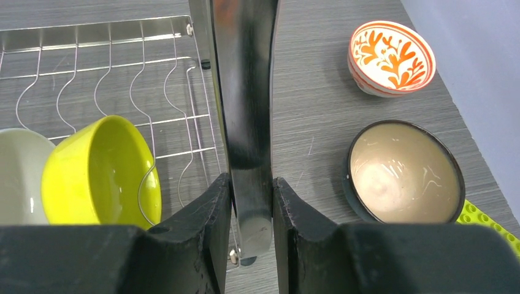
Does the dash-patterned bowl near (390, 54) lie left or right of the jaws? Right
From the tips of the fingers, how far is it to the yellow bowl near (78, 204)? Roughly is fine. Approximately 4in
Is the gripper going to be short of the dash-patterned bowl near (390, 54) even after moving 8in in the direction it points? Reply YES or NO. YES
